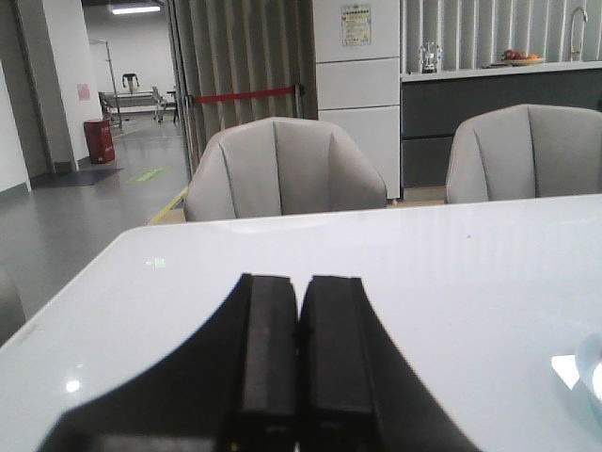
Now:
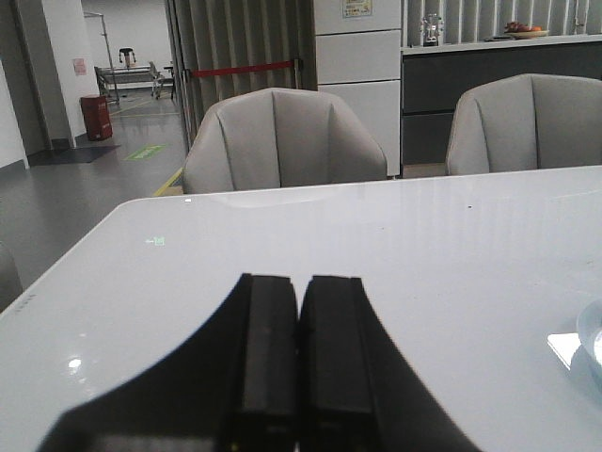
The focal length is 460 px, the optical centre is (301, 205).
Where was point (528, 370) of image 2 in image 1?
[528, 405]
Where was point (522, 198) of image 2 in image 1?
[521, 227]
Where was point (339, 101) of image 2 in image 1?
[339, 130]
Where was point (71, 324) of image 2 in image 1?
[74, 355]
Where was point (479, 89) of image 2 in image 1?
[476, 120]
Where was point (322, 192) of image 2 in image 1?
[323, 220]
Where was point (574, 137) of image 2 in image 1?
[571, 166]
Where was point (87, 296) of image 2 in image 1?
[90, 326]
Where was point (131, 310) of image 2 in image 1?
[134, 341]
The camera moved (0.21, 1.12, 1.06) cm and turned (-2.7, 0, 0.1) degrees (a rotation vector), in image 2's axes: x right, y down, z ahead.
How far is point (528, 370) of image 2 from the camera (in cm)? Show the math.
Same point in image 1: (528, 405)
Lens distortion: small
Corrected for the turn = (528, 405) rotated by (2.7, 0, -0.1) degrees = (524, 379)
Disparity in y = 379 − 370 = 9 px, too small to triangulate
Estimated depth ≈ 38.1 cm
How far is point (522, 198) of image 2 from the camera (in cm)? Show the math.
Same point in image 1: (521, 227)
Lens distortion: small
Corrected for the turn = (521, 227) rotated by (2.7, 0, -0.1) degrees = (521, 205)
Disparity in y = 205 − 198 = 7 px, too small to triangulate
Estimated depth ≈ 75.9 cm
